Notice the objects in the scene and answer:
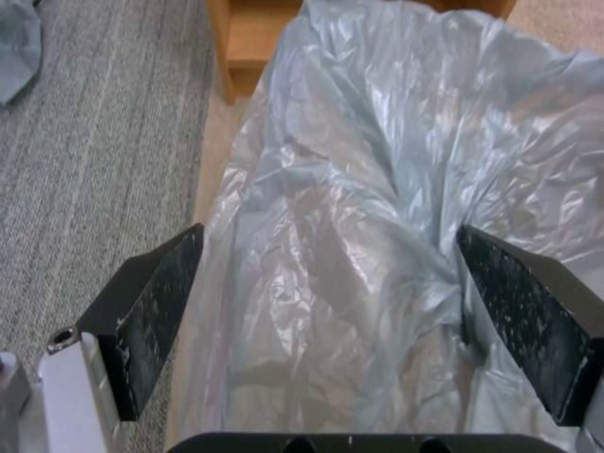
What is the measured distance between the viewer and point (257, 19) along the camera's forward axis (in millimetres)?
475

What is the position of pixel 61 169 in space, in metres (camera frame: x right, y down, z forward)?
(-0.362, -0.064, 0.456)

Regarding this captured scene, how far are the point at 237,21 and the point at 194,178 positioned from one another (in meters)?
0.193

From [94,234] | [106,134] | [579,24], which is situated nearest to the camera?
[94,234]

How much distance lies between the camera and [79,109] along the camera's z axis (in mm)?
496

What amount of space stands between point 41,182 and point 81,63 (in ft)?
0.601

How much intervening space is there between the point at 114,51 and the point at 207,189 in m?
0.289

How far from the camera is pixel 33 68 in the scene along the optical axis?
0.500 metres

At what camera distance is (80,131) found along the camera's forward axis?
1.578 feet

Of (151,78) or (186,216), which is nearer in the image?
(186,216)

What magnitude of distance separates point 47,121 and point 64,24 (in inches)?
6.81

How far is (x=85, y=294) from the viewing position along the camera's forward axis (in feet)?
1.296

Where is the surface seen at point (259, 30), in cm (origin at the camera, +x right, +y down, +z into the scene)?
(-6.7, -22.3, 46.7)

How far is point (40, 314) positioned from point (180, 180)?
0.700 ft

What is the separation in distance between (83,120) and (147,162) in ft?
0.425

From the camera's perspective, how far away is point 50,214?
16.96 inches

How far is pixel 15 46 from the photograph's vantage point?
48.7 centimetres

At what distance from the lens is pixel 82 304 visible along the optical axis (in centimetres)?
39.1

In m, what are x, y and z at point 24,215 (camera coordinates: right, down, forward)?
(-0.392, -0.012, 0.428)

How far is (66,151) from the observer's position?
0.467m

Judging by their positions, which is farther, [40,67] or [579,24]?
[579,24]

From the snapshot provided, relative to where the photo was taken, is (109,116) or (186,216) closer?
(186,216)

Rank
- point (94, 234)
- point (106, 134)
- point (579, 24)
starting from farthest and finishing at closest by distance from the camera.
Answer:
point (579, 24) → point (106, 134) → point (94, 234)
